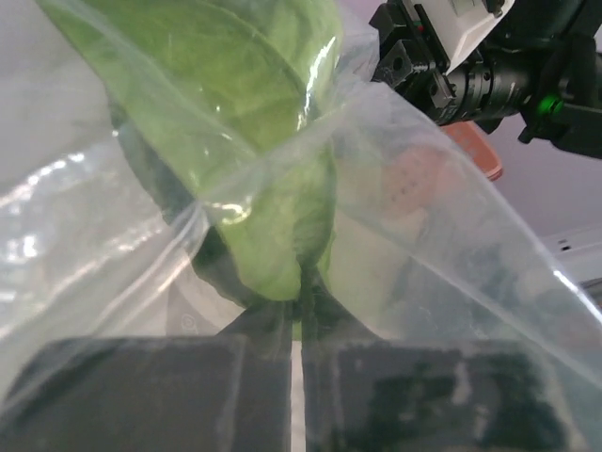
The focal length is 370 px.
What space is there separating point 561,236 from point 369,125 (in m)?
0.645

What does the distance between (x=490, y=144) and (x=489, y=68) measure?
501 mm

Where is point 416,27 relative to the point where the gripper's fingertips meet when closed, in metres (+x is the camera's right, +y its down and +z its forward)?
(0.072, -0.141, 0.075)

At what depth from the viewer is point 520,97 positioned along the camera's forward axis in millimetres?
264

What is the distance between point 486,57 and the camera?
0.248 metres

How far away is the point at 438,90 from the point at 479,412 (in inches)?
9.24

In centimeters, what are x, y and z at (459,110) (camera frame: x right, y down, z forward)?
(10.8, -8.0, 25.1)

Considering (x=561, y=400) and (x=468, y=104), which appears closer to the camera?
(x=561, y=400)

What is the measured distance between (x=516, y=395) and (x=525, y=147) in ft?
2.493

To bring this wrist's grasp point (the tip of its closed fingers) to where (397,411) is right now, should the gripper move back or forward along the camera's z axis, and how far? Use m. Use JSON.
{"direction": "back", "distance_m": 0.117}

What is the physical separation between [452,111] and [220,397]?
10.00 inches

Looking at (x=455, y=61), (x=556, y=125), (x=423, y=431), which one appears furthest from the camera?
(x=556, y=125)

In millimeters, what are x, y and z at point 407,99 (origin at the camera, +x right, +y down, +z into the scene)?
(71, -86, 247)

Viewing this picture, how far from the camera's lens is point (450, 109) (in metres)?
0.245

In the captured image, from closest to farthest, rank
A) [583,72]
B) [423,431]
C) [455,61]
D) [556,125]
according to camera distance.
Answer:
[423,431]
[455,61]
[583,72]
[556,125]

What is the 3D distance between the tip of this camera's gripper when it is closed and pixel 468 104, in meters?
0.184

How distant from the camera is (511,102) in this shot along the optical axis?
0.865 feet

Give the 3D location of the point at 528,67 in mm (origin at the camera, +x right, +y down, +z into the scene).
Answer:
(160, -113, 258)

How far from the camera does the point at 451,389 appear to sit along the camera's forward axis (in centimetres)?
3.1

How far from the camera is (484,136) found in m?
0.684

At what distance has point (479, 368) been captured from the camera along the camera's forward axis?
32mm

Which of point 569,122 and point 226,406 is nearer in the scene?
point 226,406

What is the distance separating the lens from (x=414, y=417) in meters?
0.030

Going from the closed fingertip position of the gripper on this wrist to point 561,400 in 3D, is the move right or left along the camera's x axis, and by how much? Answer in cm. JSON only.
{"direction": "right", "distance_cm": 2.4}

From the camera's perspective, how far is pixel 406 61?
8.61 inches

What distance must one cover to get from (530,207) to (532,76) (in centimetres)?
53.2

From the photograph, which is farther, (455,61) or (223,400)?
(455,61)
